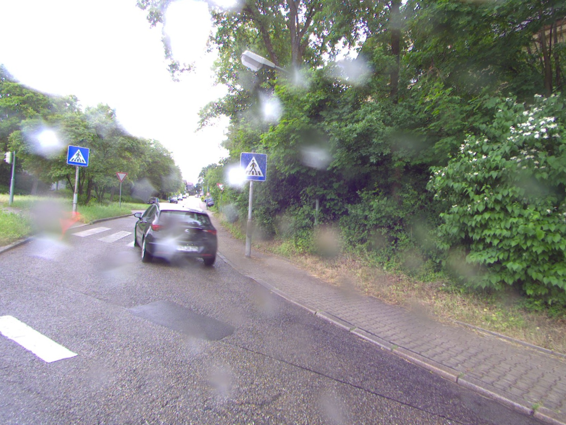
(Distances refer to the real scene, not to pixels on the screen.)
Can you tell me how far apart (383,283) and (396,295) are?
2.55 ft

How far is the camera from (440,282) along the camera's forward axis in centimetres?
715

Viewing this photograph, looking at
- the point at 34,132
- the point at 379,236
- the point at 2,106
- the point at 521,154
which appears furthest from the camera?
the point at 2,106

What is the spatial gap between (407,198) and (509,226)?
2839mm

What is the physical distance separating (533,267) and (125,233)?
13.2 m

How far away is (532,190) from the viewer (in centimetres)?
547

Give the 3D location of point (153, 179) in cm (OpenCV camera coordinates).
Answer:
(-2469, -603, 6744)

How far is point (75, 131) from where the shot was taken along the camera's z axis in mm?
17838

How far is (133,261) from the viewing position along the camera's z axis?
8.26 metres

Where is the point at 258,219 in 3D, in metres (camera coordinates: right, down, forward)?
(-0.96, 0.27, 13.75)

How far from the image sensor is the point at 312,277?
8480mm

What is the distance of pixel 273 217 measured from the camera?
44.8ft

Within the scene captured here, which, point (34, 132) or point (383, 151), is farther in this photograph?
point (34, 132)

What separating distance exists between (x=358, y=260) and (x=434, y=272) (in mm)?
2136

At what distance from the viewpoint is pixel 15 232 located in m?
8.86

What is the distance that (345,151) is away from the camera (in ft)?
27.7

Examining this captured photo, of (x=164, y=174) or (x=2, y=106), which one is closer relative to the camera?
(x=2, y=106)

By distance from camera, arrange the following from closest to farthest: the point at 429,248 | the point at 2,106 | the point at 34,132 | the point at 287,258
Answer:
the point at 429,248
the point at 287,258
the point at 34,132
the point at 2,106

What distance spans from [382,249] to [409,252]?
796 millimetres

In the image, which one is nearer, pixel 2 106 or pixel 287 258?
pixel 287 258

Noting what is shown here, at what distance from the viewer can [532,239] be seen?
5278 millimetres

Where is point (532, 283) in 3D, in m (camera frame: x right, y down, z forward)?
(4.17, 1.13, 5.72)

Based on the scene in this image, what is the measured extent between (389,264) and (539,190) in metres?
3.73
